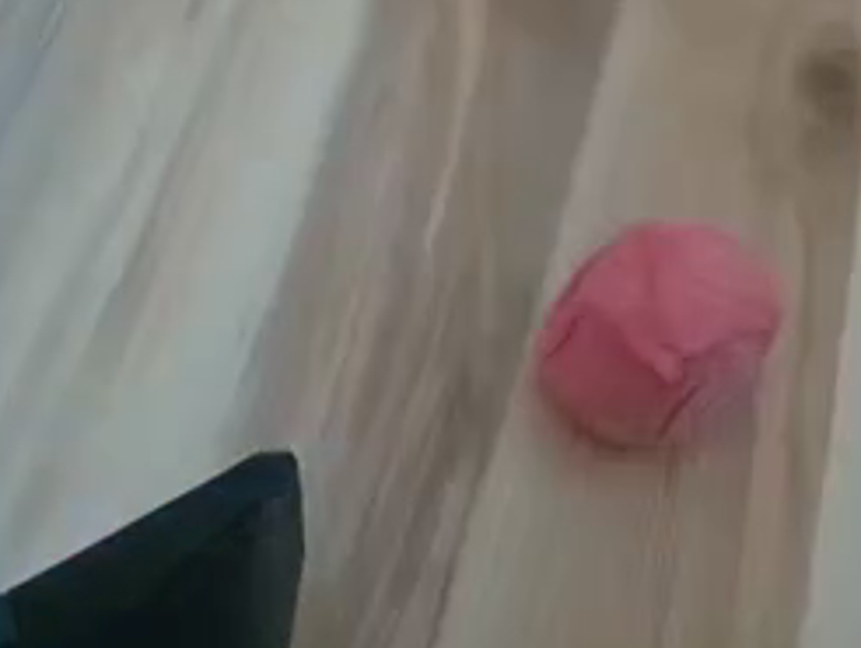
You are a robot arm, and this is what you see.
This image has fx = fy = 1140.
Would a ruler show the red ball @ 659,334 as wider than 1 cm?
Yep
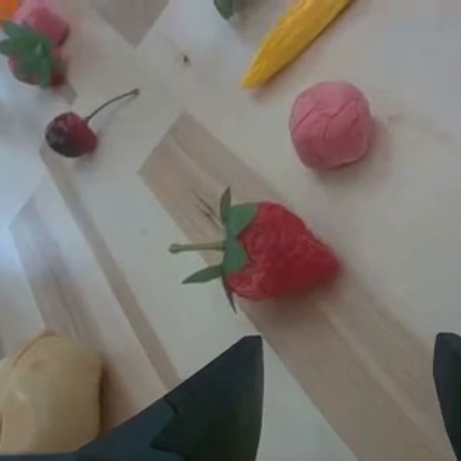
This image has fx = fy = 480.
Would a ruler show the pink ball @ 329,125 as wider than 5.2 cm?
Nope
